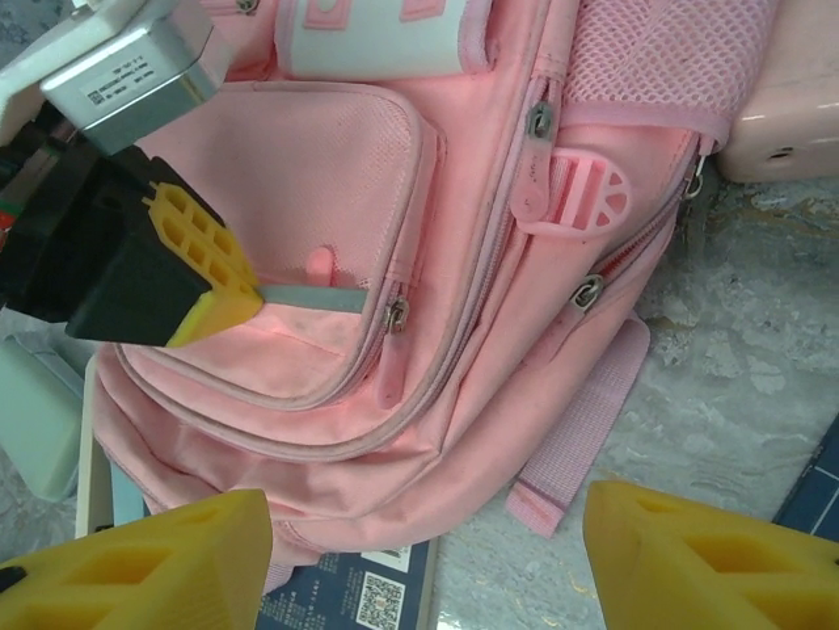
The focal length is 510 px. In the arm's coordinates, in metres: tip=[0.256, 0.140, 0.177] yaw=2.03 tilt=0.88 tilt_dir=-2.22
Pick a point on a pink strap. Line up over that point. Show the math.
Pink strap: pixel (577, 435)
Going straight down, the gripper lands at: (600, 486)
Gap right in the picture: about -0.008 m
Gap up in the picture: about 0.023 m
Picture right, in the arm's axes = (cos(yaw), sin(yaw)) = (cos(2.03), sin(2.03)) = (-0.443, 0.896)
Picture up, in the arm's axes = (-sin(yaw), cos(yaw)) = (-0.896, -0.443)
Move = gap right * picture right + gap up * picture up = -0.008 * (-0.443, 0.896) + 0.023 * (-0.896, -0.443) = (-0.017, -0.017) m
New position = tip + move = (0.256, 0.140) + (-0.017, -0.017) = (0.239, 0.123) m
Length of the move = sqrt((-0.017)^2 + (-0.017)^2) = 0.024 m
Lined up before the move (within 0.02 m)? 0.024 >= 0.02, so no
